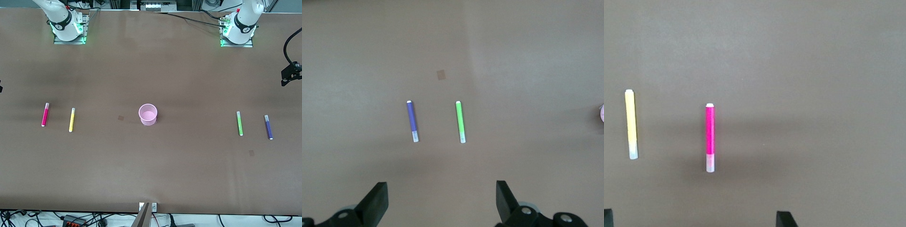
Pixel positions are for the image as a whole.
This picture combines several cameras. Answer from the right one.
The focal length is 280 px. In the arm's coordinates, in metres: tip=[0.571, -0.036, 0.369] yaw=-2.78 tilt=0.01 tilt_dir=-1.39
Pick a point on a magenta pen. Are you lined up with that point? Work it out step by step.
Magenta pen: at (711, 137)
Spot straight below the gripper: (707, 126)
Gap right in the picture ~ 0.006 m
Gap up in the picture ~ -0.021 m
Picture right, in the arm's axes = (cos(yaw), sin(yaw)) = (cos(-2.78), sin(-2.78)) = (-0.935, -0.354)
Picture up, in the arm's axes = (-sin(yaw), cos(yaw)) = (0.354, -0.935)
Move = gap right * picture right + gap up * picture up = 0.006 * (-0.935, -0.354) + (-0.021) * (0.354, -0.935) = (-0.013, 0.018) m
Goal = tip + move = (0.571, -0.036) + (-0.013, 0.018) = (0.558, -0.018) m
Length of the move = sqrt((-0.013)**2 + 0.018**2) = 0.022 m
Lined up (within 0.02 m)? 0.022 >= 0.02, so no
